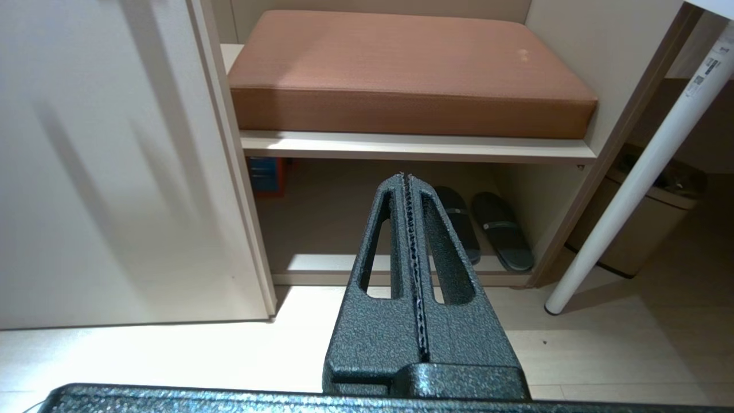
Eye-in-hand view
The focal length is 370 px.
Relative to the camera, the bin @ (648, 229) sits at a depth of 36.2 inches.
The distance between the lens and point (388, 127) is 28.0 inches.
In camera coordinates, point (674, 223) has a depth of 34.4 inches.
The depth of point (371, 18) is 37.1 inches.
